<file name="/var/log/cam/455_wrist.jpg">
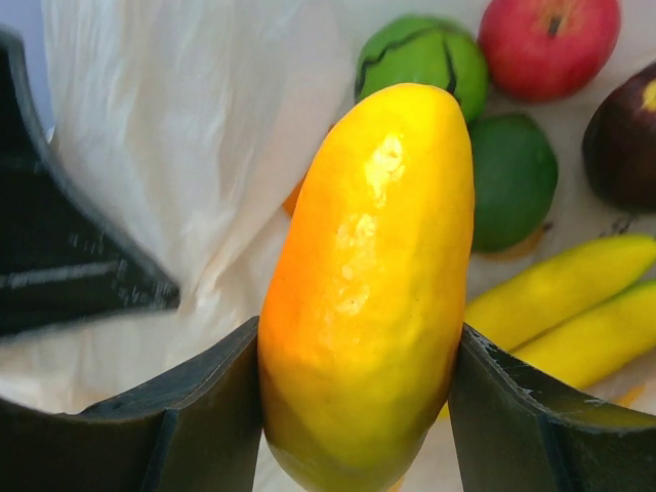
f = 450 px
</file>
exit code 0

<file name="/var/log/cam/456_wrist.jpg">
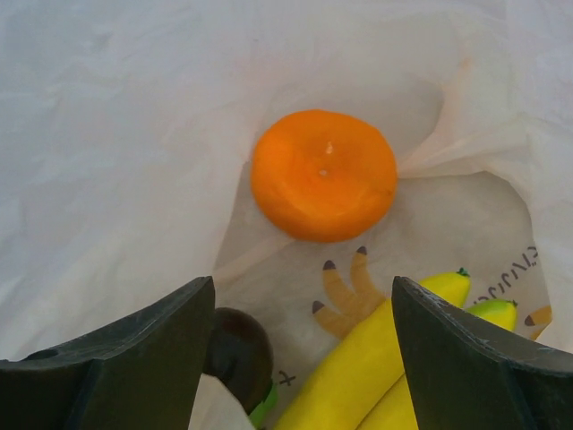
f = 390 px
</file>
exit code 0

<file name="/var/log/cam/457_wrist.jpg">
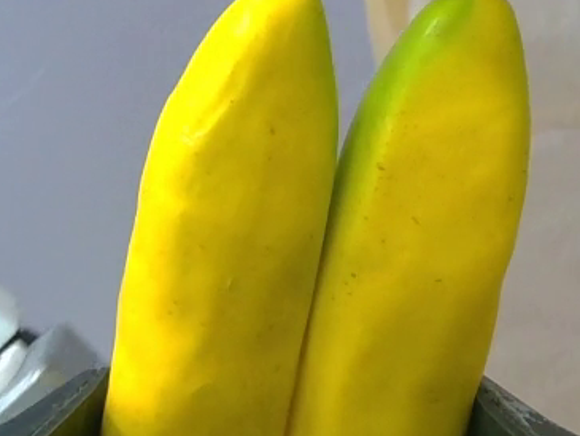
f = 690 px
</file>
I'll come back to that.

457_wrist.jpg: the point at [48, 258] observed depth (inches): 18.2
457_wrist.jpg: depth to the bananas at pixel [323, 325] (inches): 4.3
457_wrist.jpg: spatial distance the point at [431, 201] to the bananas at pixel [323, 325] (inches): 1.0
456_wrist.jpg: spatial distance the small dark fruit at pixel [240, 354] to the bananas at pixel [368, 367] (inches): 2.7
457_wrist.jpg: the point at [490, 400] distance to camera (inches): 4.7
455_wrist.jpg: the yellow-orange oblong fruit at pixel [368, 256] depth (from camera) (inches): 3.9
